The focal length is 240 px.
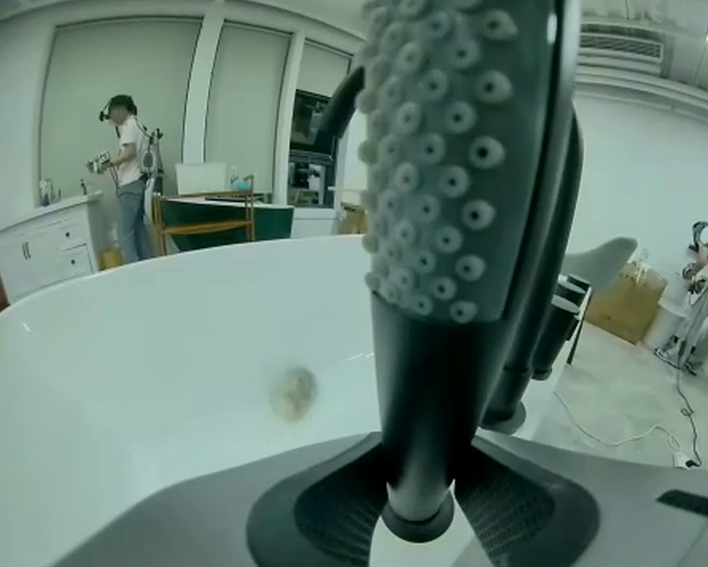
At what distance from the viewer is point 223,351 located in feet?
2.08

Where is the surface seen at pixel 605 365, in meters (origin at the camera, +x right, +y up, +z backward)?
(1.555, -0.476, -0.928)

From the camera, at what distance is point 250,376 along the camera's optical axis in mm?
680

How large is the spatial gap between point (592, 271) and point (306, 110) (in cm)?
323.7

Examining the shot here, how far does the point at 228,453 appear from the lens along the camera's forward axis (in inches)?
20.77

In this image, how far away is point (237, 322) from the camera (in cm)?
65.2

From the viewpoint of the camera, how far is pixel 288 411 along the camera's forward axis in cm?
62.6

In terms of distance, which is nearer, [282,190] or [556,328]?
[556,328]

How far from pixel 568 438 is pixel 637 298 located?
64.51 inches

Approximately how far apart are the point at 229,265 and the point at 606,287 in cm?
140.2

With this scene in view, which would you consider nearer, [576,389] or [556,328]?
[556,328]

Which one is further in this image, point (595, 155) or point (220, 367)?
point (595, 155)

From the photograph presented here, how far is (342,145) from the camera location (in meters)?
3.00

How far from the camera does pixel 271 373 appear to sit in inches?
28.10

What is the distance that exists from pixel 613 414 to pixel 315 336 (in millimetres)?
1396

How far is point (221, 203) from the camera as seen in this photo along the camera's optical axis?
72.45 inches

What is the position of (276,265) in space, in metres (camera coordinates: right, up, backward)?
(-0.222, 0.054, -0.702)

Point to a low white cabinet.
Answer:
(46, 242)

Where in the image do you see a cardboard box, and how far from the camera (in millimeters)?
(637, 303), 1103 millimeters
